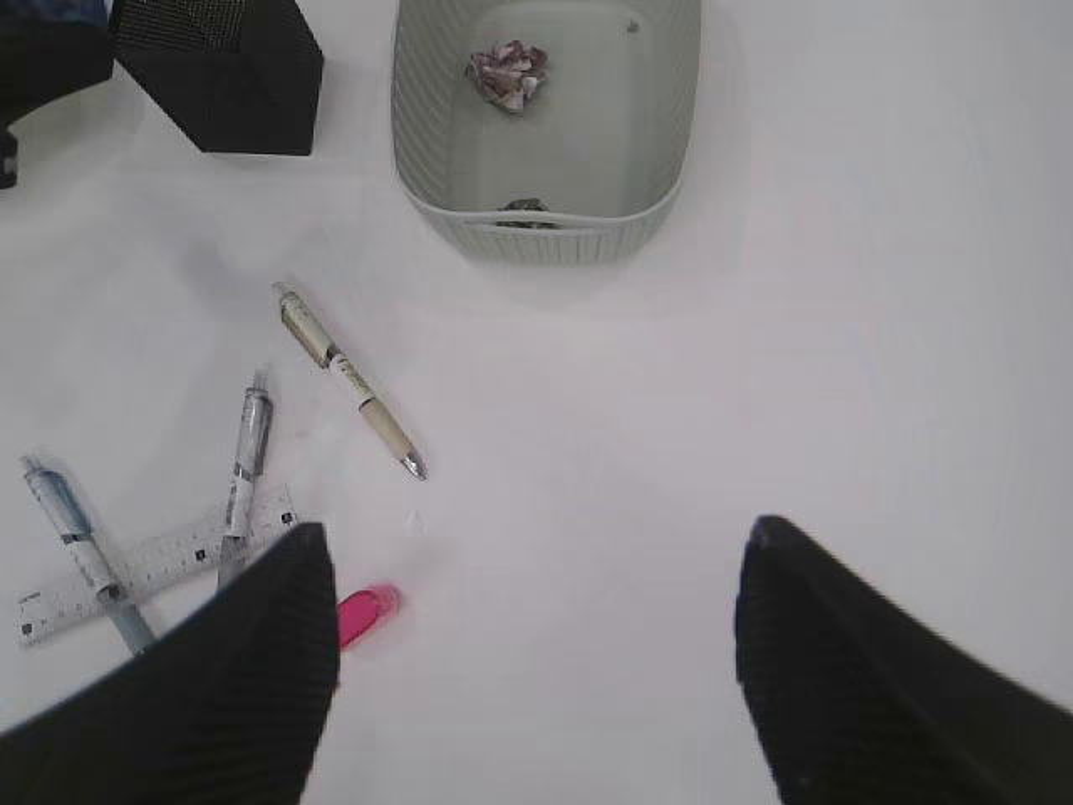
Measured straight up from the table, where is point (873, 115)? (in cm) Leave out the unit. 0.0
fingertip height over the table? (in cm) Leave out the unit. 33.6
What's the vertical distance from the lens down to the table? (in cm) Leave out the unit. 45.9
